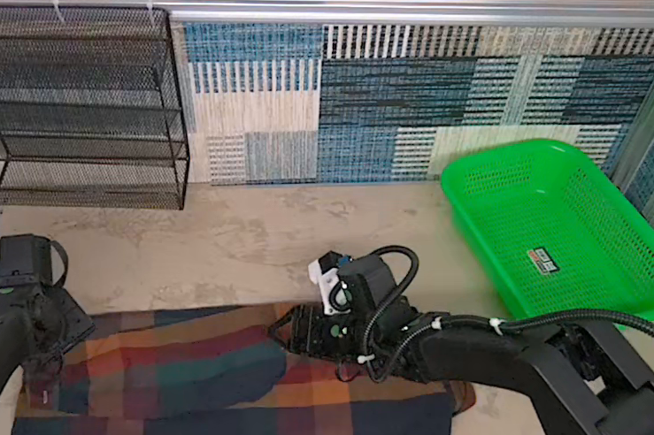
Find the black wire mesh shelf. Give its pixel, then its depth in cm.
(45, 105), 112.8 cm
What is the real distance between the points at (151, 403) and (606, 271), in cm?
75.6
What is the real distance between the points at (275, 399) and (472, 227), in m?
0.41
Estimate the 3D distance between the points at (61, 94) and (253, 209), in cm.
37.8
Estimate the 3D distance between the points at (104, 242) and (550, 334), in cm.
79.5
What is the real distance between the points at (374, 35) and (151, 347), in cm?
59.1
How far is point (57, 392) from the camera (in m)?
0.95
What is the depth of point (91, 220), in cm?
119.1
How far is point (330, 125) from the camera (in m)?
1.18
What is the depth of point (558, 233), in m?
1.16
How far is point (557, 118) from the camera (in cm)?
117.5
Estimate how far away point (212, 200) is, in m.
1.23
